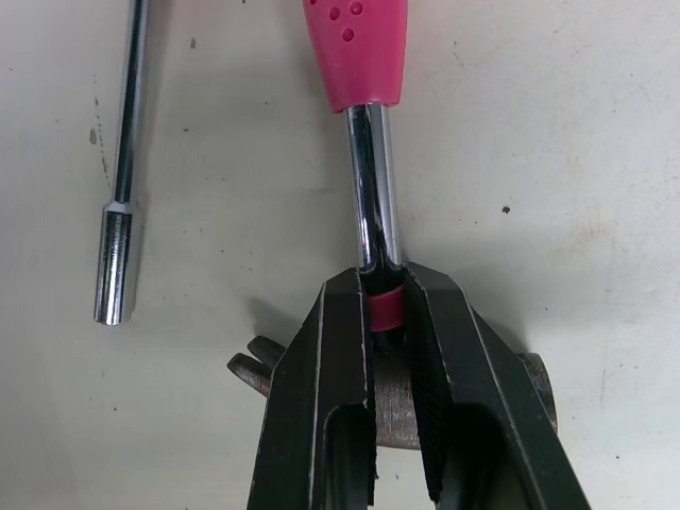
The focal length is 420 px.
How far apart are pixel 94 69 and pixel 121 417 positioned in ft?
0.315

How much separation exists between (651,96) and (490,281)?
0.049 meters

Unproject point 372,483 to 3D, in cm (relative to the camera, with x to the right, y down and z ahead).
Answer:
(0.5, 3.7, 6.6)

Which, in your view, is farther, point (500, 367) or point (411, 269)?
point (411, 269)

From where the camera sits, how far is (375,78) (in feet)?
0.270

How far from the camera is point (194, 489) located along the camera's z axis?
4.85 inches

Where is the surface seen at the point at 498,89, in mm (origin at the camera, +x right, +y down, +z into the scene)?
(34, -35, 88)

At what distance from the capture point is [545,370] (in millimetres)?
92

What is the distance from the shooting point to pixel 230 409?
0.377ft

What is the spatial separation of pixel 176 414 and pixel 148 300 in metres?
0.035

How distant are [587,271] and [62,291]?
0.135 metres

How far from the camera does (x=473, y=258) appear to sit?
9.5 cm

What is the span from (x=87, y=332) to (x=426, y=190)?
0.101 m

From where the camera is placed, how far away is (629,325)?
0.092 m

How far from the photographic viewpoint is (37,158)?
11.0cm

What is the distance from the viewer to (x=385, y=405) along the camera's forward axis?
88 millimetres

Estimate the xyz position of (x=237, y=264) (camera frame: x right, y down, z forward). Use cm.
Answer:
(-2.6, 0.3, 10.6)

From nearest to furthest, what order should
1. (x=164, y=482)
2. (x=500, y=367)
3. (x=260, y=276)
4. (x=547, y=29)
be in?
(x=500, y=367)
(x=547, y=29)
(x=260, y=276)
(x=164, y=482)

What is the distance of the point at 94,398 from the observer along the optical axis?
12.3 centimetres

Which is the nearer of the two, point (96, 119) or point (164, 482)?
point (96, 119)

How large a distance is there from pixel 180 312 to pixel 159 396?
0.027 metres

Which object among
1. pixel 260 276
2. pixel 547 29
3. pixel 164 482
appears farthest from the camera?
pixel 164 482

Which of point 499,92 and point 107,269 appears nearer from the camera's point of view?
point 499,92
